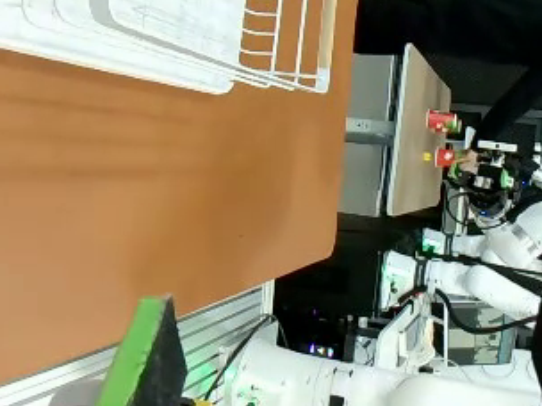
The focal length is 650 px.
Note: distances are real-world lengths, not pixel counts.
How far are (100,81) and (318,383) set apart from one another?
0.682 metres

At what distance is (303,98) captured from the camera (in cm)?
104.6

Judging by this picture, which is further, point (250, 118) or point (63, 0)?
point (250, 118)

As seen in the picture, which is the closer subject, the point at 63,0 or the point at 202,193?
the point at 63,0

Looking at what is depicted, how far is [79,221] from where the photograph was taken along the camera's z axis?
0.557 m

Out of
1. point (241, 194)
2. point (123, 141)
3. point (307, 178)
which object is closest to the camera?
point (123, 141)

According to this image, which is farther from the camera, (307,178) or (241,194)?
(307,178)

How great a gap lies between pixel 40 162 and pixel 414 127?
181.8cm

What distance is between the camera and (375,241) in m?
2.091

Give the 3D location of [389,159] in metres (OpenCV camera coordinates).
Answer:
(0.380, -0.138, 2.050)

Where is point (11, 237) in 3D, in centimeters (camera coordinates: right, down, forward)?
(-20.2, 3.0, 47.8)

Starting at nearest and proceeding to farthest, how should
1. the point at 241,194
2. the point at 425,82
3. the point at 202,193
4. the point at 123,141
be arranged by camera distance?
1. the point at 123,141
2. the point at 202,193
3. the point at 241,194
4. the point at 425,82

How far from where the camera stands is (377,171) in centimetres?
225.6

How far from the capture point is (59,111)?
1.683 ft

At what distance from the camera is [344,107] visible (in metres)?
1.268

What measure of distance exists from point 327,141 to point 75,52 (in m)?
0.729

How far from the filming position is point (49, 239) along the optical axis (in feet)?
1.710

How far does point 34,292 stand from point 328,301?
5.519ft

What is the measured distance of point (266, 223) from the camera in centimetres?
97.1

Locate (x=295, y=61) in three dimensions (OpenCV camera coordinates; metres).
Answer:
(0.036, -0.219, 0.987)

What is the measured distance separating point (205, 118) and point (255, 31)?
0.525ft

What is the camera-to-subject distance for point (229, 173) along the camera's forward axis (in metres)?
0.830

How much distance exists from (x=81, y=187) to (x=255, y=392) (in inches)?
24.28
